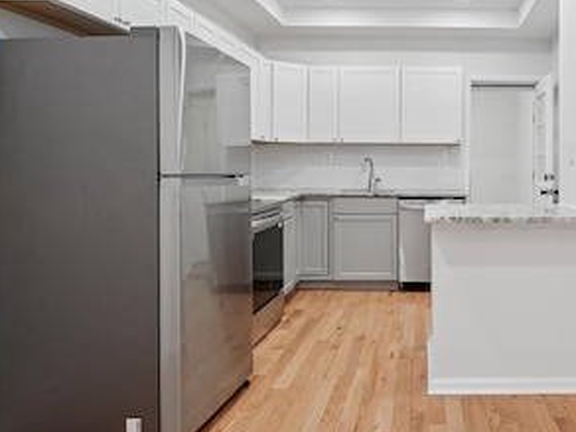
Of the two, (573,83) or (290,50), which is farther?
(290,50)

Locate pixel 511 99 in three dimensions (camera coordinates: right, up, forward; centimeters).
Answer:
(299, 155, 689)

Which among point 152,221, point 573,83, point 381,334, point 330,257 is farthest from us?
point 330,257

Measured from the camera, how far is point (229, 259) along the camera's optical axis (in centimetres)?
290

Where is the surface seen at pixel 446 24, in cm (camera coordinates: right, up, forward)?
(152, 184, 503)

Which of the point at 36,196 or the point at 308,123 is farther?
the point at 308,123

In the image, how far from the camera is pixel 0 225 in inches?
102

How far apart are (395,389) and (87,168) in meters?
1.78

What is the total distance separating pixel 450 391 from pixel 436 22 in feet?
11.8

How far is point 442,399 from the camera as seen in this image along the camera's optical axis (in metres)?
2.73

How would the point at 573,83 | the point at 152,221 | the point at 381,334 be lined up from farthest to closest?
the point at 381,334 > the point at 573,83 > the point at 152,221

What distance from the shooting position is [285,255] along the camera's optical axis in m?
4.89

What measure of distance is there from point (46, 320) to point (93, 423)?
449 mm

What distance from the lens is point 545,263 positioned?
2.62 metres

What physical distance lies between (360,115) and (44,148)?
3525 millimetres

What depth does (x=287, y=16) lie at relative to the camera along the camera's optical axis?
210 inches

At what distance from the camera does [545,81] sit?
4710 mm

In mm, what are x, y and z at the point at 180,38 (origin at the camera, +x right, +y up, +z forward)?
(-411, 726, 2365)

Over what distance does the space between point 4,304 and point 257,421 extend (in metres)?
1.14

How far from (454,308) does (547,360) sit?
1.77ft

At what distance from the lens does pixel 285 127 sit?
5615 millimetres

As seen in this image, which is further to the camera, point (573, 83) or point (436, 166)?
point (436, 166)

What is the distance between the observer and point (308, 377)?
3.20m
